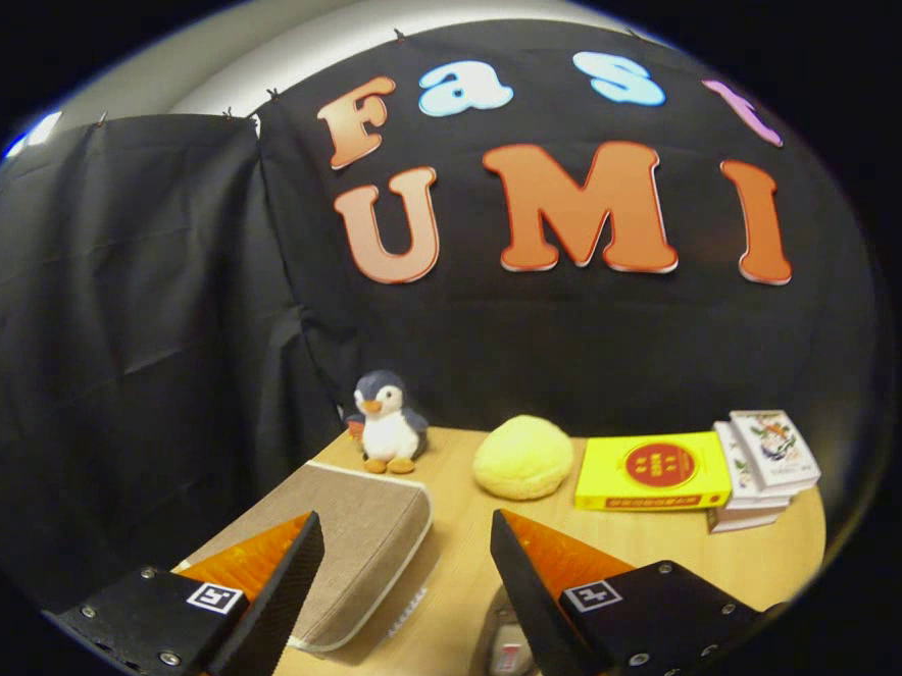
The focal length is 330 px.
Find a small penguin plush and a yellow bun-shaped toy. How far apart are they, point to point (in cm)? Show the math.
Small penguin plush: at (395, 426), depth ≈ 67.0 cm
Yellow bun-shaped toy: at (527, 452), depth ≈ 50.8 cm
Gap across the image ≈ 22.1 cm
Depth gap = 67.0 − 50.8 = 16.2 cm
Straight-line distance = √(gap across the image² + depth gap²) = √(22.1² + 16.2²) = 27.4 cm
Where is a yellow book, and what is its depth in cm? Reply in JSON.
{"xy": [644, 472], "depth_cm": 43.3}
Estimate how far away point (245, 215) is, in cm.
90.1
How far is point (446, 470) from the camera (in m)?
0.650
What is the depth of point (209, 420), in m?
0.841
